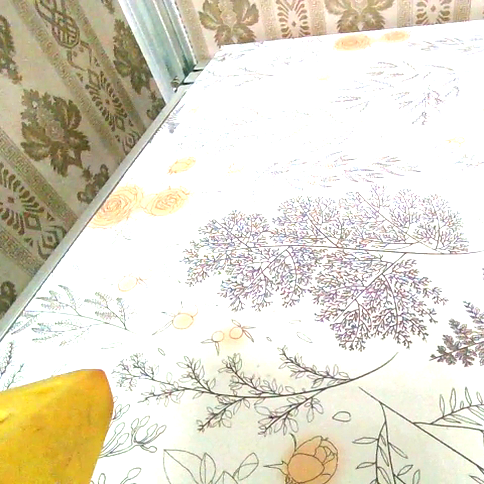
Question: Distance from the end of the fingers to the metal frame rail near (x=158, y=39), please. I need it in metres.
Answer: around 0.450 meters

